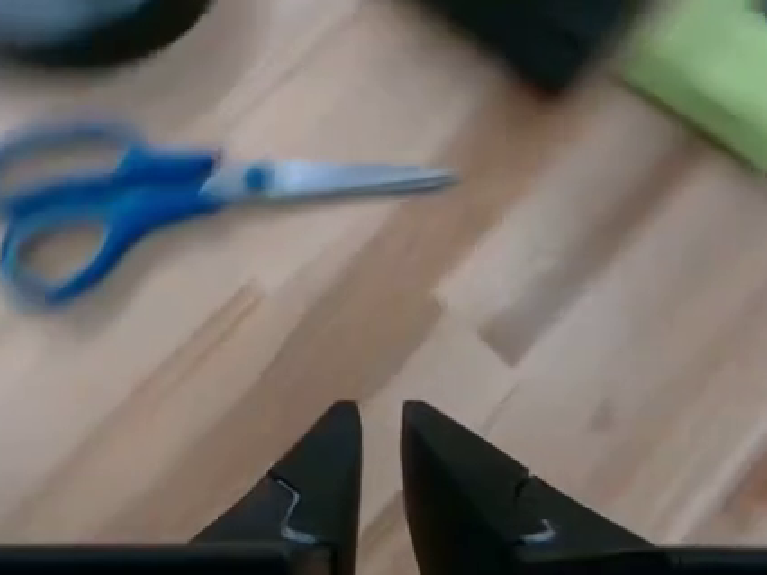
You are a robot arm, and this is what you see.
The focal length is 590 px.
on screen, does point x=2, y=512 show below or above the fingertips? Point x=2, y=512 appears below the fingertips in the image.
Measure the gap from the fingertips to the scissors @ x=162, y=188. Estimated at 17.3 cm.
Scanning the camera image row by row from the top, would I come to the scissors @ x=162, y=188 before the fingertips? Yes.
